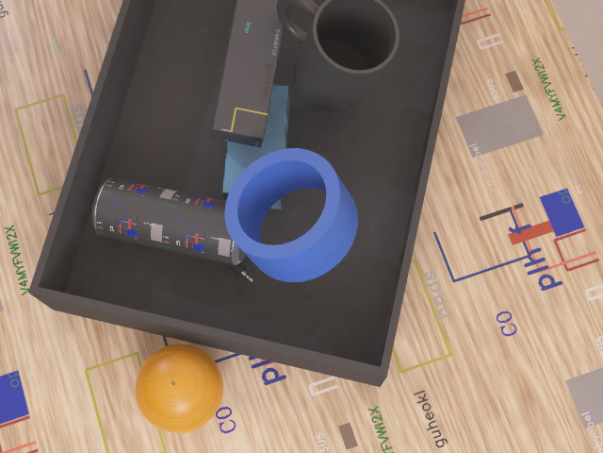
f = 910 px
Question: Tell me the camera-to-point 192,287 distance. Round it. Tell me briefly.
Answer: From the lens, point 192,287 is about 82 centimeters away.

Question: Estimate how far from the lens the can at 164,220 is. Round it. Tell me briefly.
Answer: In this image, the depth of the can at 164,220 is roughly 78 centimeters.

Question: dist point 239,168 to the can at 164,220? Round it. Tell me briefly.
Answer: From point 239,168 to the can at 164,220 it is 8 centimeters.

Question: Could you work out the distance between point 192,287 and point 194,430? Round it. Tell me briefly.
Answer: Taking depth into account, point 192,287 and point 194,430 are 13 centimeters apart.

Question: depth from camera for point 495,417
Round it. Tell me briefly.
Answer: In camera coordinates, point 495,417 has a depth of 79 centimeters.

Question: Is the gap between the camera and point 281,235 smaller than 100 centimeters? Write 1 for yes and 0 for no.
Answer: 1

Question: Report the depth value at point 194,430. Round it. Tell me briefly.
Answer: The z-distance from the camera to point 194,430 is 79 centimeters.

